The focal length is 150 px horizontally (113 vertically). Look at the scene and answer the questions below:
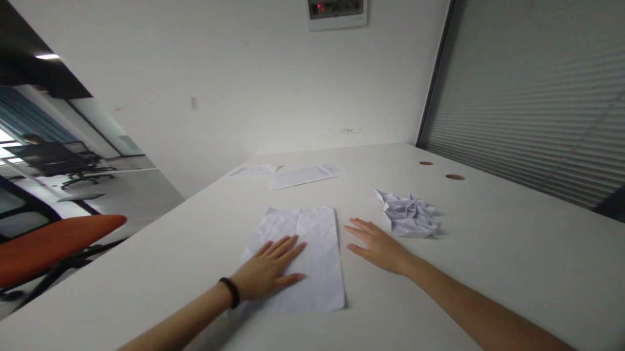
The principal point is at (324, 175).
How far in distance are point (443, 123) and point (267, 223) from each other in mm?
1306

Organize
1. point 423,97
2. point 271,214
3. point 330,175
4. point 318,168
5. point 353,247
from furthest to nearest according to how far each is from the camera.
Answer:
point 423,97 > point 318,168 > point 330,175 > point 271,214 > point 353,247

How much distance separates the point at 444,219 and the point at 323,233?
12.77 inches

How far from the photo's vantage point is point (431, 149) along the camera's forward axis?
114.0cm

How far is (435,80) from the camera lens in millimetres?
977

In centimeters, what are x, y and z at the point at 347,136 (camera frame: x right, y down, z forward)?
(17.1, -39.1, 114.3)

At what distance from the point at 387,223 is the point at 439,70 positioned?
1.286 m

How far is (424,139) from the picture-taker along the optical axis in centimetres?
119.0

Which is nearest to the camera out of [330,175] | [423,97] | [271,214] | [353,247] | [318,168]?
[353,247]

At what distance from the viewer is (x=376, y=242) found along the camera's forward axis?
0.286 meters

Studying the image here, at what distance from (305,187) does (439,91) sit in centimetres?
119.2

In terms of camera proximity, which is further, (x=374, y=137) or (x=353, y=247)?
(x=374, y=137)

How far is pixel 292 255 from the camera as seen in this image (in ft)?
1.048

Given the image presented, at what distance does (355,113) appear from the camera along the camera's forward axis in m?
1.111

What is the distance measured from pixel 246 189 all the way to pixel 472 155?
4.003 feet

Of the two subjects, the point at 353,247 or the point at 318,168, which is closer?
the point at 353,247

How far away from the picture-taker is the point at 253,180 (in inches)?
28.48

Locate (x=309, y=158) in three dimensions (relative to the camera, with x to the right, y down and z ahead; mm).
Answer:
(-100, -146, 1007)

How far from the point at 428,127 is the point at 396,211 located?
1095 millimetres

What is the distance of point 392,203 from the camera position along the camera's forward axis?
442mm

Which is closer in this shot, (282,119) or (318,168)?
(318,168)

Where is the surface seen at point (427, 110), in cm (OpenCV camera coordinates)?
(73.0, -61.4, 108.3)

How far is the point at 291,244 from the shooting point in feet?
1.128
